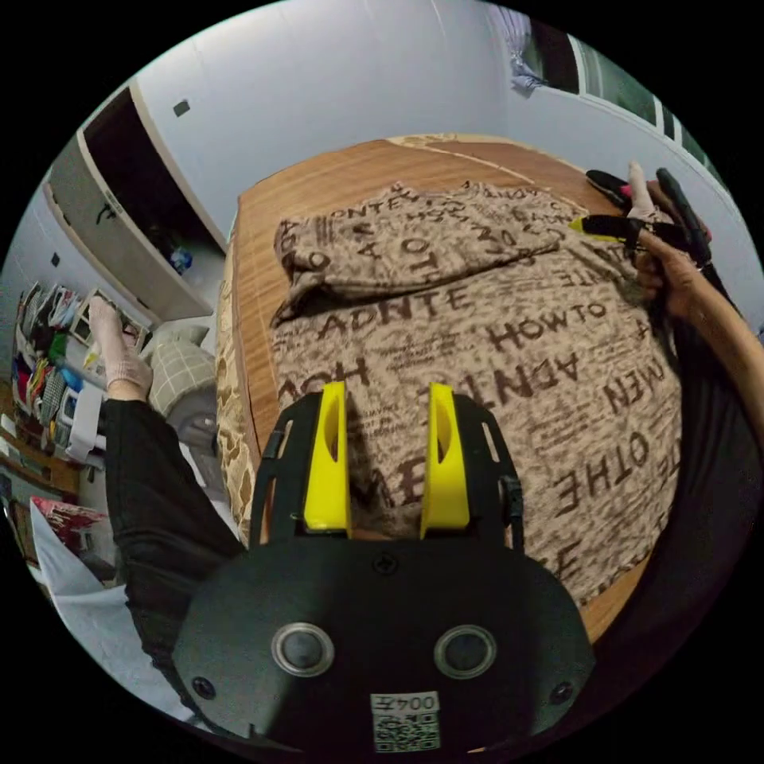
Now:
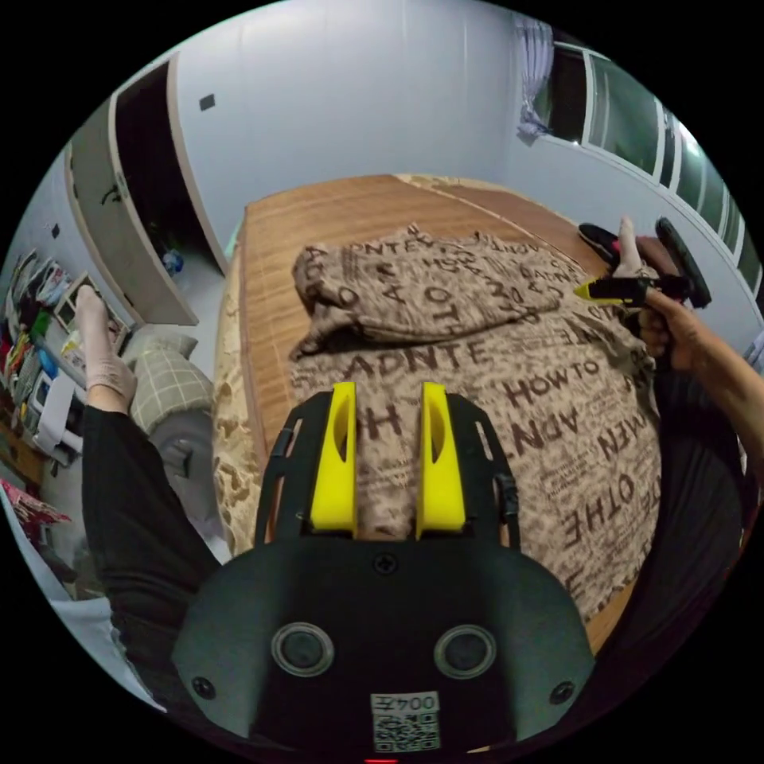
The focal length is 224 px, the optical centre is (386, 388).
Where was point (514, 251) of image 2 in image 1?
[509, 197]
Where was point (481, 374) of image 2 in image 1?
[461, 320]
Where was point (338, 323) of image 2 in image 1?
[306, 286]
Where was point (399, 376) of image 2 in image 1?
[370, 329]
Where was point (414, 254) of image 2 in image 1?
[398, 210]
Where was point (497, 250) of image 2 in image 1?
[490, 196]
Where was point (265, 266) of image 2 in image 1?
[255, 247]
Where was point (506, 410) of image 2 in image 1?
[488, 355]
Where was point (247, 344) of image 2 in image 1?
[237, 320]
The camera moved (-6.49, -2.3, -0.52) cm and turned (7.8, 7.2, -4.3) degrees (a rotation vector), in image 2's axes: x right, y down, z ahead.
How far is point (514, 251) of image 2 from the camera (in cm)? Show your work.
In image 1: (509, 197)
Lens distortion: too large to triangulate
Estimated depth ~ 48.9 cm
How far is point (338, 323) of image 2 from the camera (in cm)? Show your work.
In image 1: (306, 286)
Lens distortion: too large to triangulate
Estimated depth ~ 25.8 cm
